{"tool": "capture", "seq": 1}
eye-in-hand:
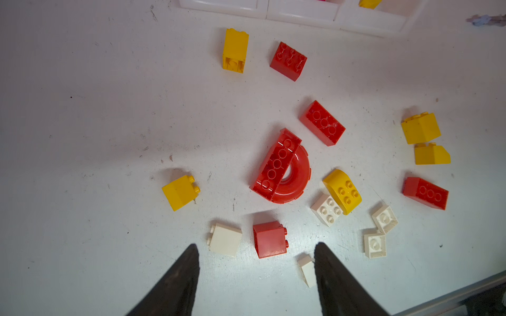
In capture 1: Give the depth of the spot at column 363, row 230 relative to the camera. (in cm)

about 29.0 cm

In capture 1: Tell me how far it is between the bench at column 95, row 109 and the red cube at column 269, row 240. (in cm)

about 28.3 cm

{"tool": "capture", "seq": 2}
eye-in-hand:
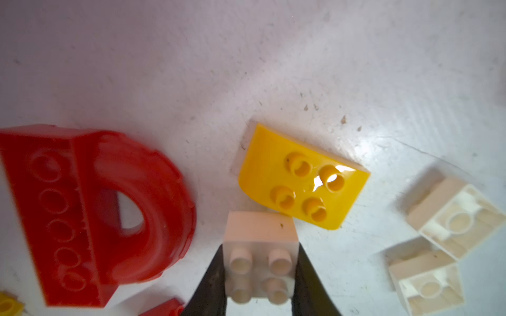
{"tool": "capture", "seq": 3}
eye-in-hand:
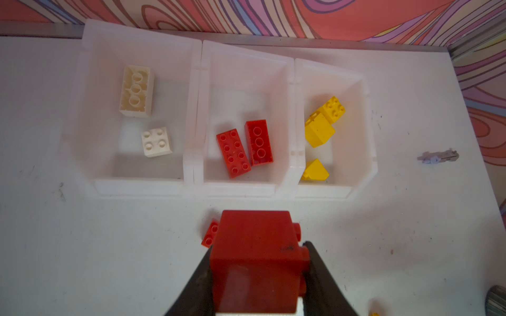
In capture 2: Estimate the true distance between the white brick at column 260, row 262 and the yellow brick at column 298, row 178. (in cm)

about 3.8 cm

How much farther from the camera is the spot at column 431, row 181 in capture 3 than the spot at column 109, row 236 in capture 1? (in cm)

13.3 cm

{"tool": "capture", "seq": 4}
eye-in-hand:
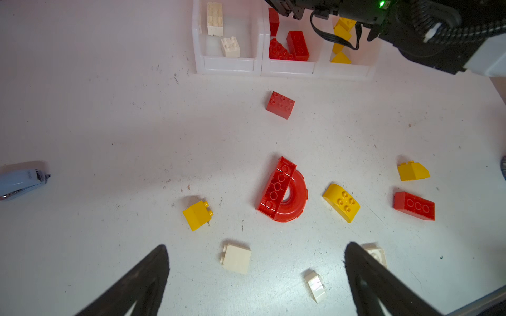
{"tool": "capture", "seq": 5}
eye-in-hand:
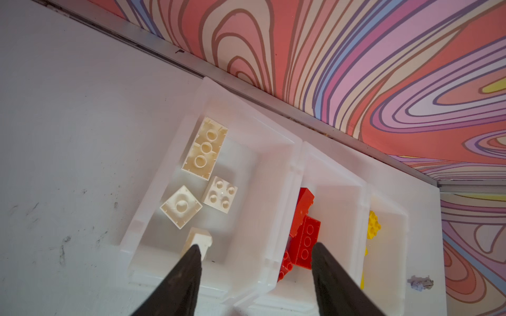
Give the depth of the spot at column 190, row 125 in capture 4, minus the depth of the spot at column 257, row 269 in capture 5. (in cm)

16.3 cm

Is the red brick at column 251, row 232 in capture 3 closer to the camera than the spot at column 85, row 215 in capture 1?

yes

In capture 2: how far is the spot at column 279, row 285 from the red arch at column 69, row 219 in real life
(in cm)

about 10.6 cm

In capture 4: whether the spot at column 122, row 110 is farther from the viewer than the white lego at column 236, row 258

yes

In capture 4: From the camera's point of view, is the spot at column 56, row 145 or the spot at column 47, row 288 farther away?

the spot at column 56, row 145

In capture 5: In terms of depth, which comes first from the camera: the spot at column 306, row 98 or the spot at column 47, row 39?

the spot at column 47, row 39

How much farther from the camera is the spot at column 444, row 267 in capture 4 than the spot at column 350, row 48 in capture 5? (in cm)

11.4 cm

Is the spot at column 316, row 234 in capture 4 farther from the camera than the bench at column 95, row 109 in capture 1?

yes

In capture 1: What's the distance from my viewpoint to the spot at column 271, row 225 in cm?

about 24.9 cm

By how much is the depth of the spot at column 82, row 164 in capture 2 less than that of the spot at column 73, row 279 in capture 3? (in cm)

13.1 cm

